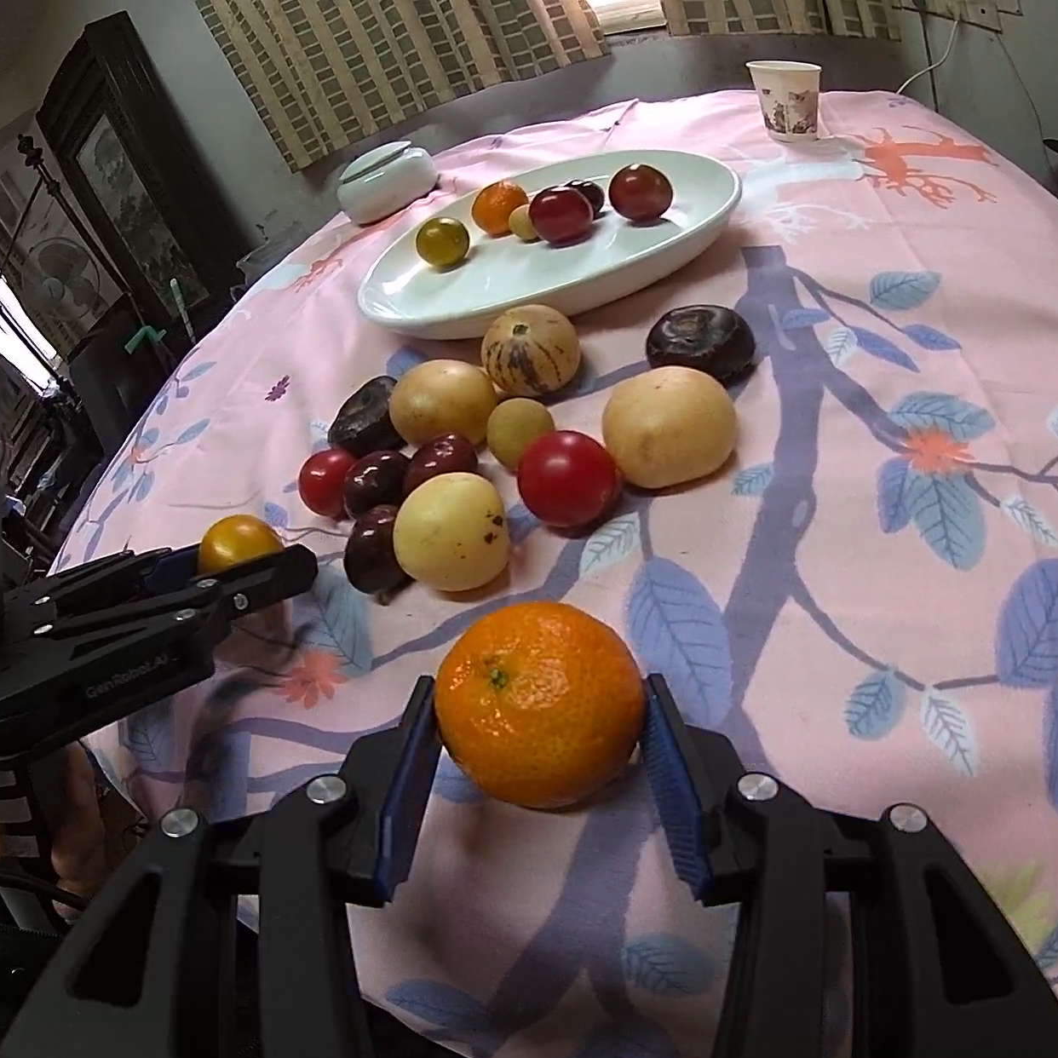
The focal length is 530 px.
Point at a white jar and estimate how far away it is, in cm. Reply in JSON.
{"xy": [392, 175], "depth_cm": 51.4}
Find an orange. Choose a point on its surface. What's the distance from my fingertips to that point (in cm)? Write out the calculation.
Where the fingertips would meet: pixel (549, 700), depth ≈ 12.9 cm
Orange: pixel (539, 701), depth ≈ 9.8 cm
Forward = object depth − fingertip depth = 9.8 − 12.9 = -3.1 cm
Right of the fingertips ≈ -0.2 cm
Down from the fingertips ≈ -0.9 cm
Distance = √(forward² + right² + down²) = √((-3.1)² + (-0.2)² + (-0.9)²) = 3.2 cm
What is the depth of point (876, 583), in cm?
12.5
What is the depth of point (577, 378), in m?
0.22
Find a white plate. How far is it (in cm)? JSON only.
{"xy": [411, 297], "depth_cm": 32.0}
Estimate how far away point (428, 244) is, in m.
0.32
